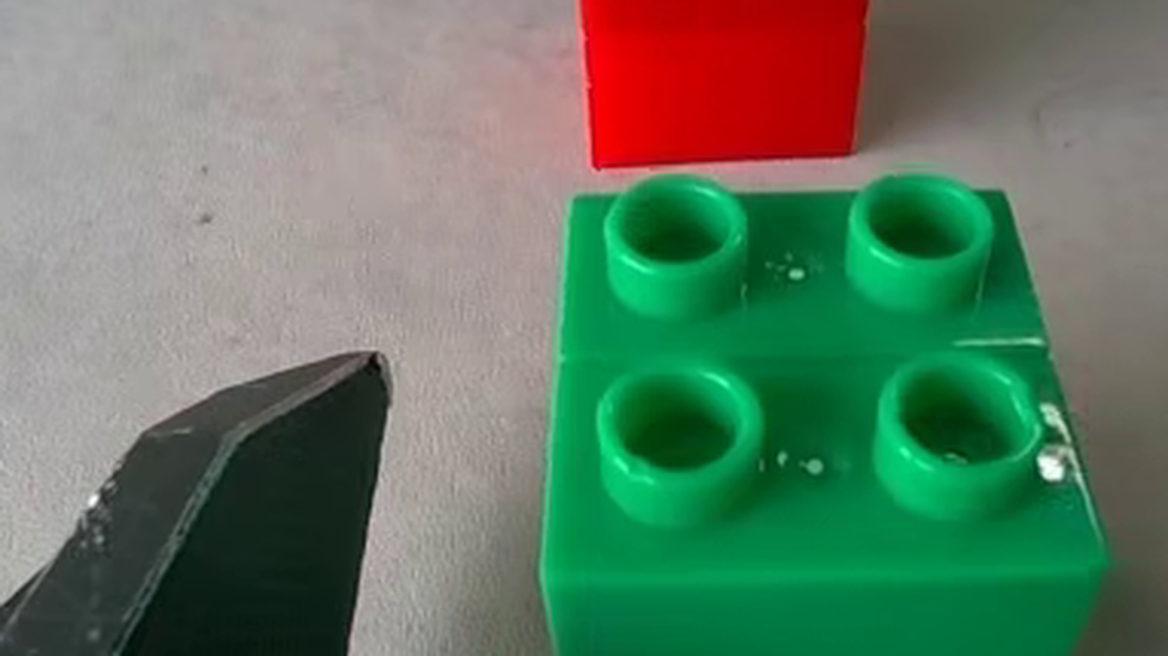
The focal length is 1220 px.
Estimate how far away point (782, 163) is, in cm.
14.0
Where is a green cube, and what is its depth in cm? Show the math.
Location: (824, 550)
Endpoints: (547, 501), (1090, 501)
Size in pixels = 1090 - 547 = 543 px
True size ≈ 3.2 cm
Distance from the camera = focal length · true size / size in pixels = 1220 · 3.2 / 543 = 7.2 cm
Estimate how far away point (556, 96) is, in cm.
14.4
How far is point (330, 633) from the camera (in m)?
0.087
